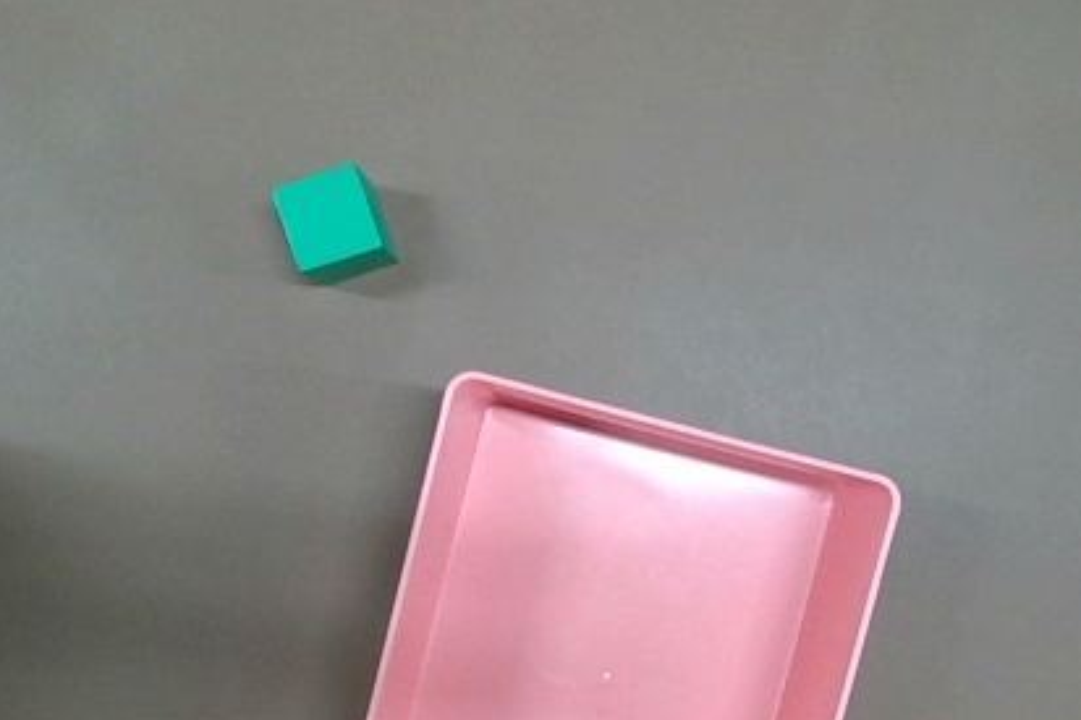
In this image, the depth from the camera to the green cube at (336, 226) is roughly 22.0 inches.
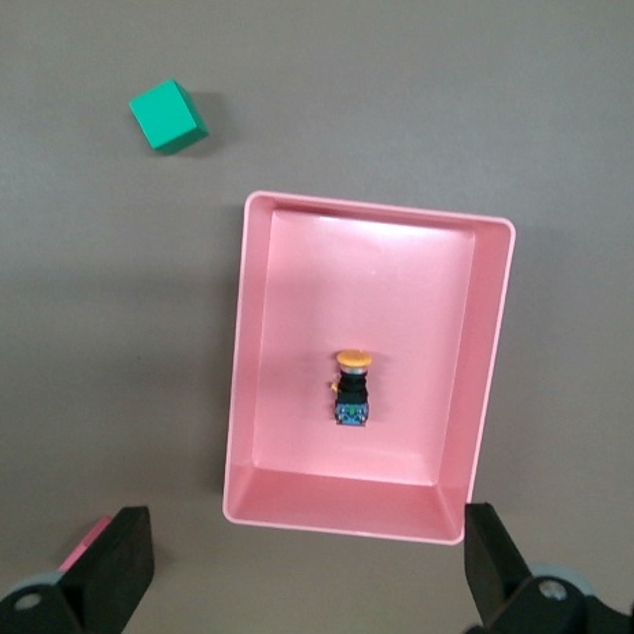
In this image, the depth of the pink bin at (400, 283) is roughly 22.8 inches.
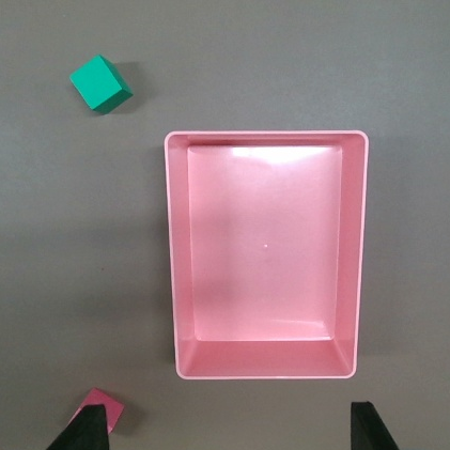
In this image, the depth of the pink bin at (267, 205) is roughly 23.7 inches.
